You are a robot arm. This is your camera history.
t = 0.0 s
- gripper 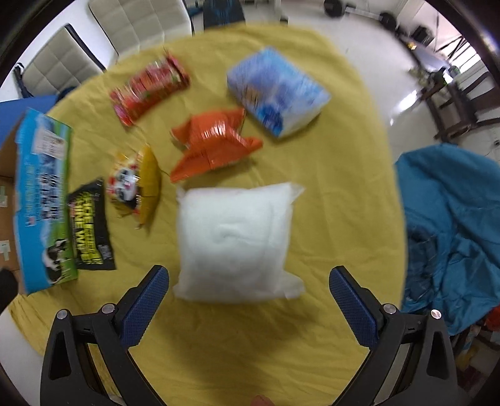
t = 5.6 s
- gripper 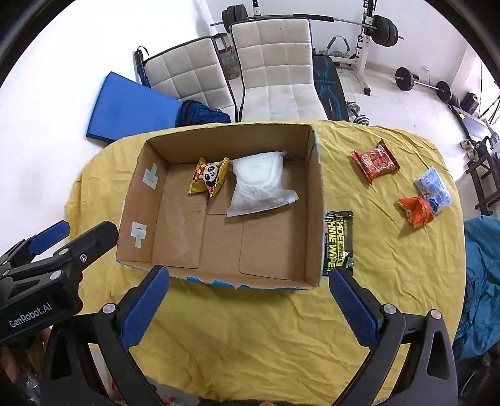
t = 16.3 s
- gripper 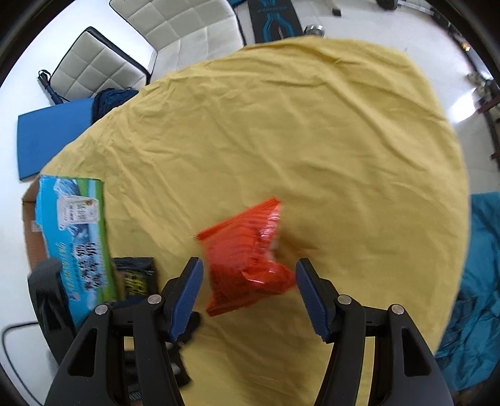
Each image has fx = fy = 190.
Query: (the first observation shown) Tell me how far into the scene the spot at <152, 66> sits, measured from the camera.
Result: 21.0 cm.
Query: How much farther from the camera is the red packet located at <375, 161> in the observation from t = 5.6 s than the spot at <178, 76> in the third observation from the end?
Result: 12.9 cm.
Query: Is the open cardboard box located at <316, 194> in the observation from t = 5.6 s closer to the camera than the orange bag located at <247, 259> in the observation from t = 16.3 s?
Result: No.
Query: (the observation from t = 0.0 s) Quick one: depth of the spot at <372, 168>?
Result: 19.0 cm.
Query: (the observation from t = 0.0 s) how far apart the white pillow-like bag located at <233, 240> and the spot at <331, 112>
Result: 18.7 cm.
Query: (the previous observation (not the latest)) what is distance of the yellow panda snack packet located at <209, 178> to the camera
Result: 34.7 cm.
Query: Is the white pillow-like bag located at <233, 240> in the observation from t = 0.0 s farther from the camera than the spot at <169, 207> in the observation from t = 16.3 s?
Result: No.
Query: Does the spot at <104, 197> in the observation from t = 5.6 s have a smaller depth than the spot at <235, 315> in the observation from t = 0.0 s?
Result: No.
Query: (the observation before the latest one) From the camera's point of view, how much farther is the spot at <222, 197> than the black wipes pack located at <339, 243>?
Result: 6.8 cm.
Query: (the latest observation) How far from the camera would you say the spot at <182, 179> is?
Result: 17.2 cm.
